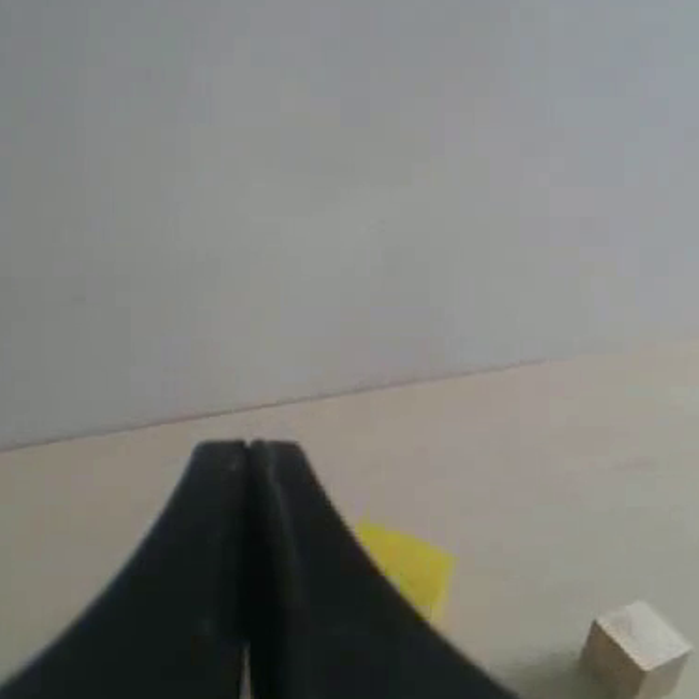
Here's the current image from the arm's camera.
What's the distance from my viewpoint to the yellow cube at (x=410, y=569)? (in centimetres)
The camera is 53.9 centimetres from the yellow cube at (x=410, y=569).

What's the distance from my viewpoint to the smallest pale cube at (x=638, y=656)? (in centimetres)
The camera is 52.5 centimetres from the smallest pale cube at (x=638, y=656).

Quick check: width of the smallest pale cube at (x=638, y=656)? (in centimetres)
That'd be about 5.7 centimetres.

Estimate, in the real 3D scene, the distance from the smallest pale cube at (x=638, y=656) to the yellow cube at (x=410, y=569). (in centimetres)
Around 13.4 centimetres.

